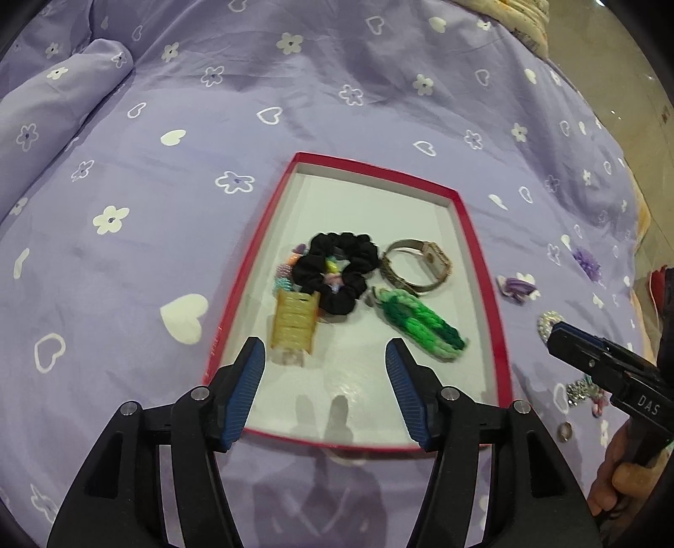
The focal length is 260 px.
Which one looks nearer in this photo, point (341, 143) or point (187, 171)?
point (187, 171)

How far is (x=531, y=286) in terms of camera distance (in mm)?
219

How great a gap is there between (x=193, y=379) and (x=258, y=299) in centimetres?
7.7

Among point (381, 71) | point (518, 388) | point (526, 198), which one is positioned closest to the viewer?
point (518, 388)

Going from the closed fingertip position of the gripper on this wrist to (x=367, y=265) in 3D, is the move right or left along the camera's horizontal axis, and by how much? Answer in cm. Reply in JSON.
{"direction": "right", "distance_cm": 3.3}

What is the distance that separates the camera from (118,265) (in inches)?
6.77

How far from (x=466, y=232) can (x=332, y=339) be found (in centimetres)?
19.6

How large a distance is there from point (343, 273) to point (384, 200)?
13.7cm

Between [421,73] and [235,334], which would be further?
[421,73]

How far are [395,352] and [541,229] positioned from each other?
0.44 m

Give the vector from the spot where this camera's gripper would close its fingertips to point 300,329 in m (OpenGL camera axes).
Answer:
(-0.015, 0.003, -0.030)

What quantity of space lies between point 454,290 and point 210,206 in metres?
0.25

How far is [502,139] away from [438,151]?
202 mm

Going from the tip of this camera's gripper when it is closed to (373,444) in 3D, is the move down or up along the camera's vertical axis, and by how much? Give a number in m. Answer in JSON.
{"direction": "down", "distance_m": 0.074}

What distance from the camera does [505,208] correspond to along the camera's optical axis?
328 mm

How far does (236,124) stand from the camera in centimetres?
30.1

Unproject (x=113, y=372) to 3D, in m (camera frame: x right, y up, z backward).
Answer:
(-0.146, -0.066, -0.127)

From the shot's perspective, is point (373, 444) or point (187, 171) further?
point (187, 171)

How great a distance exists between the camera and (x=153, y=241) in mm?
193

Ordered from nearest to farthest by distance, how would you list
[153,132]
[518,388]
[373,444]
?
[373,444] < [518,388] < [153,132]

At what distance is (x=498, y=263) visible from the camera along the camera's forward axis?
0.870 feet

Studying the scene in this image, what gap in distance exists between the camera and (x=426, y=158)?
33.6 centimetres

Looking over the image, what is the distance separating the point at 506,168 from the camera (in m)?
0.39

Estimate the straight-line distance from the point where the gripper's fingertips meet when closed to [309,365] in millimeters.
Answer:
49

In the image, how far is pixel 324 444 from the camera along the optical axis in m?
0.12

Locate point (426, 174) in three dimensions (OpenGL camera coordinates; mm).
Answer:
(140, 142, -321)

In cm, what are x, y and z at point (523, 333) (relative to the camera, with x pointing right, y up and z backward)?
(21.0, -5.9, -21.3)
